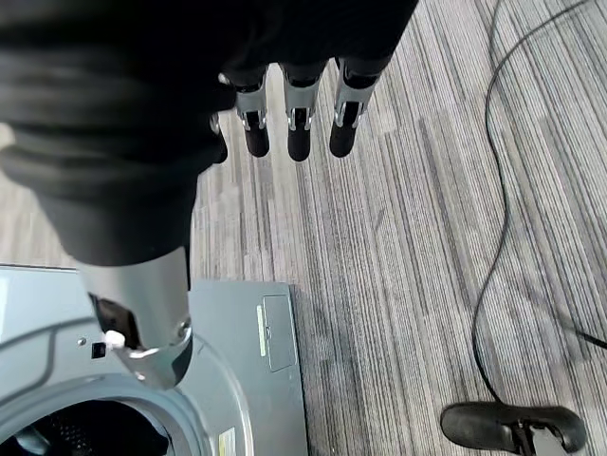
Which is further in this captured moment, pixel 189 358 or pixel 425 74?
pixel 425 74

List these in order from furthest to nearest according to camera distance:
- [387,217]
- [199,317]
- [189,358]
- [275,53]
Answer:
1. [387,217]
2. [199,317]
3. [189,358]
4. [275,53]

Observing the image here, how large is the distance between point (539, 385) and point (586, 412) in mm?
63

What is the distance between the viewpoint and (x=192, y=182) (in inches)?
2.90

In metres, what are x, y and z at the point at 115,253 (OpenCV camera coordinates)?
(-0.040, 0.002, 0.069)

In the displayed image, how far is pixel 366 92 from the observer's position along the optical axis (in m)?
0.125

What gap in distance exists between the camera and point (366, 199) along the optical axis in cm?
63.7

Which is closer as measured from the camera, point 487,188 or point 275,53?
point 275,53

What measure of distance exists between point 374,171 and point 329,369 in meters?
0.414

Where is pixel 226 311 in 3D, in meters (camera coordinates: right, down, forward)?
(-0.100, 0.109, 0.479)

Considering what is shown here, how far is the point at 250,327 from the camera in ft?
1.701

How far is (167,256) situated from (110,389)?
0.338m

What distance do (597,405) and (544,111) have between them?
0.475m

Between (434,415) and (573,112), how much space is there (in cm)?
56.6

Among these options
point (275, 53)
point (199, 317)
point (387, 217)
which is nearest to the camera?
point (275, 53)

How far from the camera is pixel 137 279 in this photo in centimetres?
8.0

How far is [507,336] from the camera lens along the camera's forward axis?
48.2 cm

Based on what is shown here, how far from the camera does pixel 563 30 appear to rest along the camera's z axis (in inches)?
21.14

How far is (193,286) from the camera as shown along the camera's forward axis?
0.440 meters

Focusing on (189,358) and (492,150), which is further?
(492,150)

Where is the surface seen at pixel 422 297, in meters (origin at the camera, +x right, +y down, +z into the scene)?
(0.243, 0.100, 0.546)

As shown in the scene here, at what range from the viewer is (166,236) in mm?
79

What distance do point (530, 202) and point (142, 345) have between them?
62.2 centimetres
